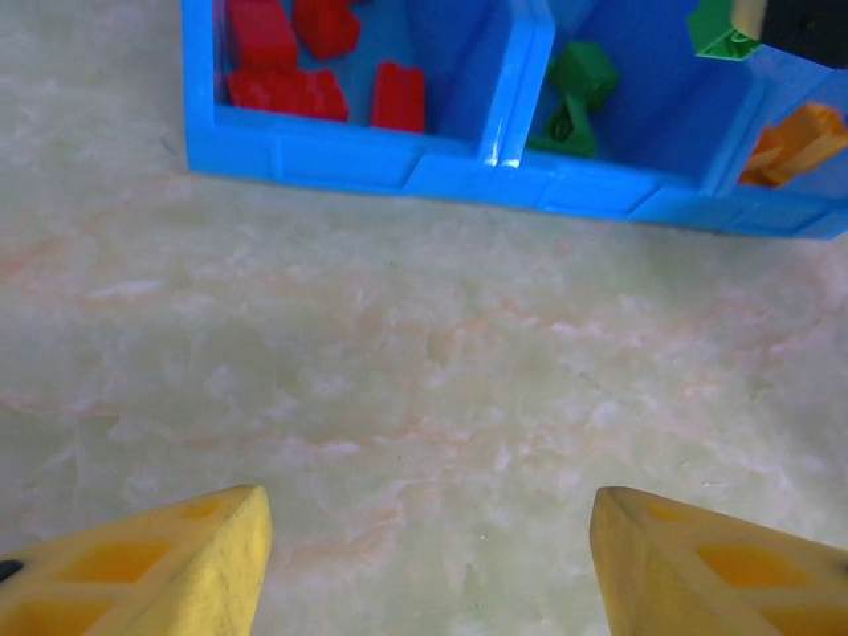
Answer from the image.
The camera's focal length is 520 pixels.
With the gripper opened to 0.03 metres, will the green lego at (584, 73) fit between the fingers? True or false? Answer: False
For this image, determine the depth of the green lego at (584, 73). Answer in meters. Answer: 0.382 metres
